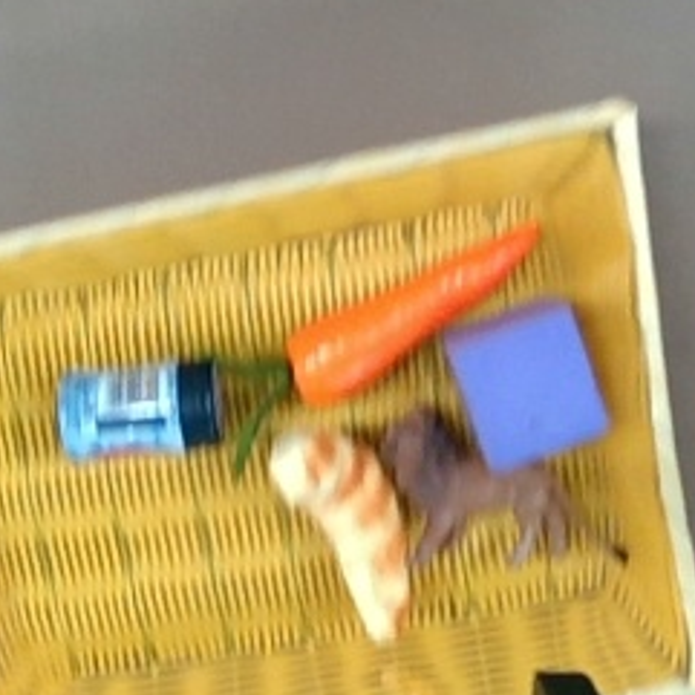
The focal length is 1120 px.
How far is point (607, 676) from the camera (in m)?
0.547
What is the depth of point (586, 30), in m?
0.555
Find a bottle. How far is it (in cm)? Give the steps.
Position in the image: (162, 408)
Endpoints: (58, 416), (221, 402)
Size in pixels = √((221 − 58)² + (416 − 402)²) = 164 px
True size ≈ 8.1 cm
Depth = focal length × true size / size in pixels = 1120 × 8.1 / 164 = 55.3 cm
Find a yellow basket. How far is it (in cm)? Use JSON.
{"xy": [131, 630], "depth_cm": 61.2}
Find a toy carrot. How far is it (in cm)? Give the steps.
Position in the image: (344, 350)
Endpoints: (257, 406), (538, 226)
Size in pixels = √((538 − 257)² + (406 − 226)²) = 334 px
True size ≈ 16.9 cm
Depth = focal length × true size / size in pixels = 1120 × 16.9 / 334 = 56.7 cm
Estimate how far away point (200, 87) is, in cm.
56.9
